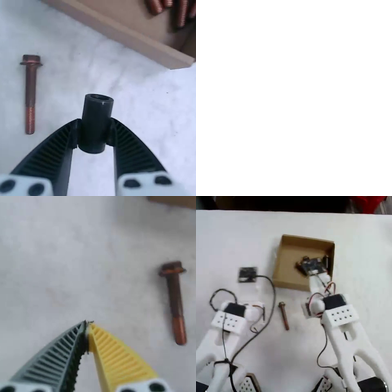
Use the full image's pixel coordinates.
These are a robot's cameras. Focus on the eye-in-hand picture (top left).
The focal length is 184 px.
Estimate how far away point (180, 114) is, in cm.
17.7
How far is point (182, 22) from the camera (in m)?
0.163
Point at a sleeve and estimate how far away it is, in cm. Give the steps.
Pixel: (98, 108)
Opposite edges: (90, 153), (100, 95)
Span in pixels = √((100 - 90)² + (153 - 95)²) = 59 px
Physical span ≈ 4.0 cm
Depth = focal length · physical span / span in pixels = 184 · 4.0 / 59 = 12.5 cm
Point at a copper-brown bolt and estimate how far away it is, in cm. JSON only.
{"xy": [30, 95], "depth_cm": 17.2}
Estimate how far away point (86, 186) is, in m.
0.184
